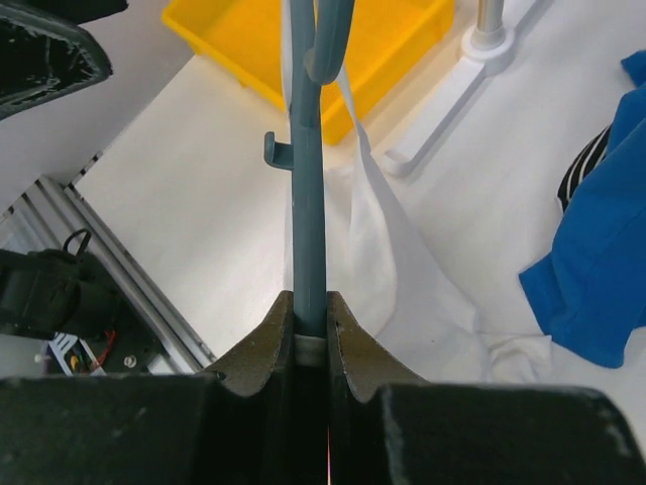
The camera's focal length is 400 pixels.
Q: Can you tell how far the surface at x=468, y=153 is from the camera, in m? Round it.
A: Approx. 0.42 meters.
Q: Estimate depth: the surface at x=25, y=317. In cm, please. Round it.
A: Approx. 37 centimeters.
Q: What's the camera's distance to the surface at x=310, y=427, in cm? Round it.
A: Approx. 10 centimeters.
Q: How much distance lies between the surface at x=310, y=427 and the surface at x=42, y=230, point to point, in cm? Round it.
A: Approx. 65 centimeters.
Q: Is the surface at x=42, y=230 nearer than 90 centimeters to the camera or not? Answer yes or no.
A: Yes.
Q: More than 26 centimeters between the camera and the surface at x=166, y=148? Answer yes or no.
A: Yes.
